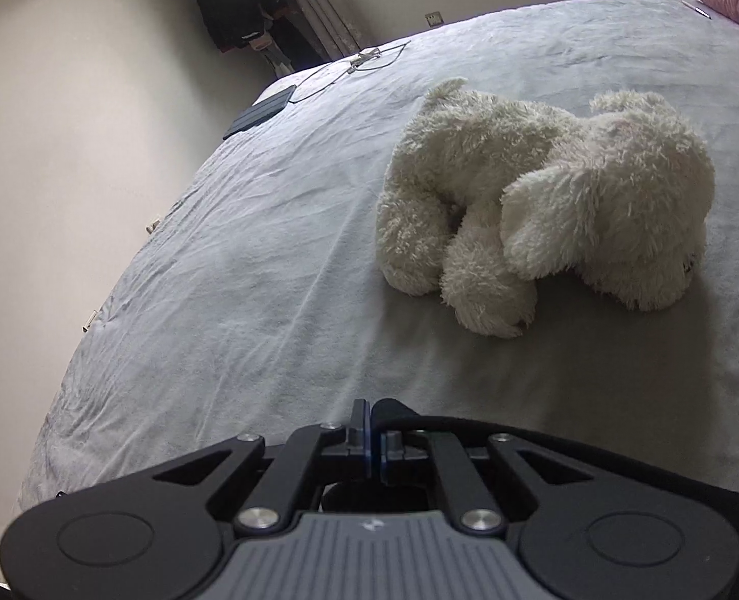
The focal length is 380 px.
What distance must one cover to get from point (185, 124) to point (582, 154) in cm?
188.5

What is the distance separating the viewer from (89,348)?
2.051 ft

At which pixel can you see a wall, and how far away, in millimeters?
[61, 183], 1061 millimeters

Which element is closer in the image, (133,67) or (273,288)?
(273,288)

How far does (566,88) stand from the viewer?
40.9 cm

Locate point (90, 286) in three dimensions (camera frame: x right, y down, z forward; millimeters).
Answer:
(-1083, -67, 1190)

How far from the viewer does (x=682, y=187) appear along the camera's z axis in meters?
0.148

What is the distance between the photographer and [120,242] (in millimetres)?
1309

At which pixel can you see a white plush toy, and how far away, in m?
(546, 198), 0.189 m

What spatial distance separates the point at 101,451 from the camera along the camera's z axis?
0.403 meters

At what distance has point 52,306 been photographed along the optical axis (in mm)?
1042

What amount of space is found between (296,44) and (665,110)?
2229 millimetres

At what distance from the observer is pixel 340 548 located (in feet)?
0.160

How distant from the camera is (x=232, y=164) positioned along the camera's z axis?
85.6cm

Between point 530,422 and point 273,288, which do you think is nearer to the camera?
point 530,422

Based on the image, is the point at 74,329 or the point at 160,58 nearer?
the point at 74,329

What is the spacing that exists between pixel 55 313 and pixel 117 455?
108.6cm

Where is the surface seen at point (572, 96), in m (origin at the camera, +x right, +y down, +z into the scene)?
(0.261, -0.266, 0.389)

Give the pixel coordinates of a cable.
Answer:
(323, 88)

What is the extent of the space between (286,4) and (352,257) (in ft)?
6.583
